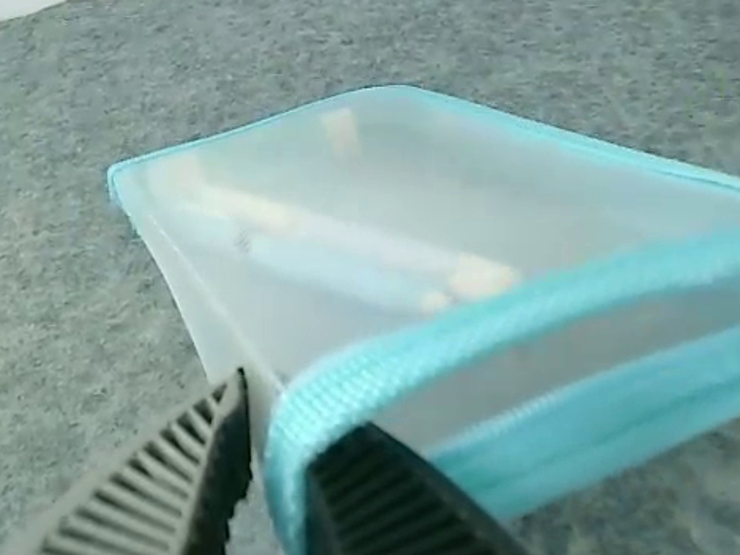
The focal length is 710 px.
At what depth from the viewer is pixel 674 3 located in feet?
1.09

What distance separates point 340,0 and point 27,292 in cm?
21.9

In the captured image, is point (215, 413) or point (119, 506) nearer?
point (119, 506)

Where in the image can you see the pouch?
(570,301)

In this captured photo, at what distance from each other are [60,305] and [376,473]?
19.8 cm

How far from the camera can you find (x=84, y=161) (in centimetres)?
31.6

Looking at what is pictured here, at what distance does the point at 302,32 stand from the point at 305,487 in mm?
299

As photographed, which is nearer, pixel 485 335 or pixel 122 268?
pixel 485 335

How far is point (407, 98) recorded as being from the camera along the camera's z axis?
0.968 ft

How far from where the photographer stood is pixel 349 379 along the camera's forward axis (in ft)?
0.36

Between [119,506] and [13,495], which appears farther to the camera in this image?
[13,495]

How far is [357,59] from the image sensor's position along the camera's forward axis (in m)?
0.34

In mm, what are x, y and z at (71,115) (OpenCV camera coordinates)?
(-145, -79, 340)

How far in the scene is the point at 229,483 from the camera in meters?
0.11

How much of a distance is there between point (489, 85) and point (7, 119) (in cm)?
23.6

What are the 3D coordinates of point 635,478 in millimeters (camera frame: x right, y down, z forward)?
(70, 53, 194)

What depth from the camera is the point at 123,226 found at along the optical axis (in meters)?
0.28

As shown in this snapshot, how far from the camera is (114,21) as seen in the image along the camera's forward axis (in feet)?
1.29
